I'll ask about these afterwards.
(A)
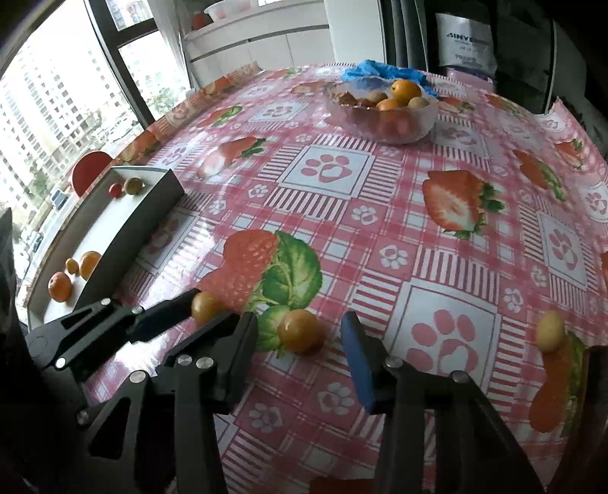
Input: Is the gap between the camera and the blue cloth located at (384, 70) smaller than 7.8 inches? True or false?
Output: False.
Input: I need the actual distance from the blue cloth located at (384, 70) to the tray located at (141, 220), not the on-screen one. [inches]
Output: 18.1 inches.
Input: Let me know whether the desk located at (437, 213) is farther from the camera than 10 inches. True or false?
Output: False.
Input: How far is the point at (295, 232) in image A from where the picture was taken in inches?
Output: 6.7 inches.
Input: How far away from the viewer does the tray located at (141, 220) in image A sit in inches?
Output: 7.6 inches.
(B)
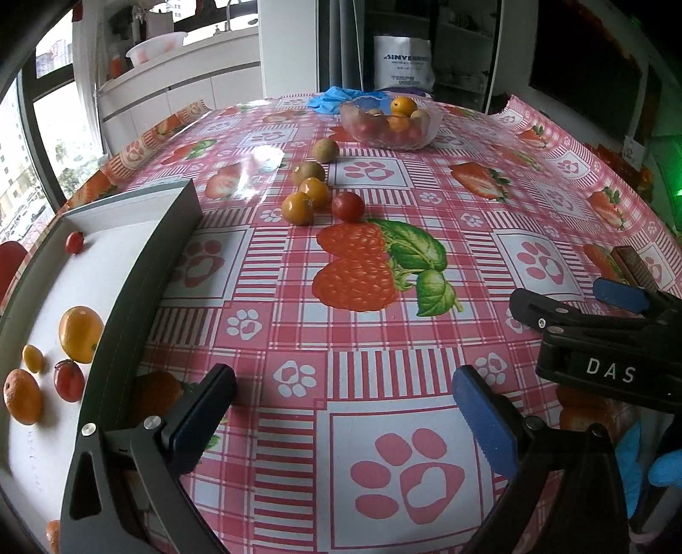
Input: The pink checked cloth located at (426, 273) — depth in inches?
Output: 6.0 inches.
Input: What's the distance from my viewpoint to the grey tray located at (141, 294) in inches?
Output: 4.6 inches.
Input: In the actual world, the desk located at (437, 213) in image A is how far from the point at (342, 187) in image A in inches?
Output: 3.2 inches.
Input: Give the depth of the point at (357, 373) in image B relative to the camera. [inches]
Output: 4.6 inches.
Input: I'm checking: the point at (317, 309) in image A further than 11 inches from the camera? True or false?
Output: False.
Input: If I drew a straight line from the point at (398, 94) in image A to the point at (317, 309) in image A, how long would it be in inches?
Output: 9.4 inches.
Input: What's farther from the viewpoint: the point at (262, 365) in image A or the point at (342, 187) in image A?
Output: The point at (342, 187) in image A.
